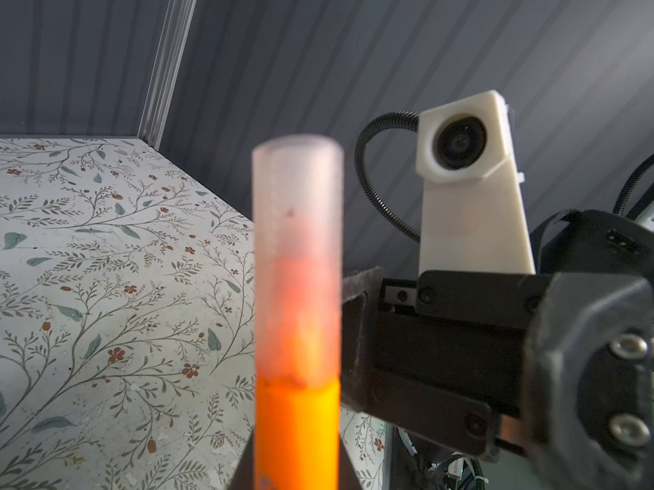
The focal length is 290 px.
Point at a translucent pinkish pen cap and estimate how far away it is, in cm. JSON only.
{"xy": [284, 331], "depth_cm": 4.6}
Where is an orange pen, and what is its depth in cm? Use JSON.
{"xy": [281, 269], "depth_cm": 4.5}
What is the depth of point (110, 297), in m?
0.342
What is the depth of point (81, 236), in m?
0.387
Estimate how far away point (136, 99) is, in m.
0.671
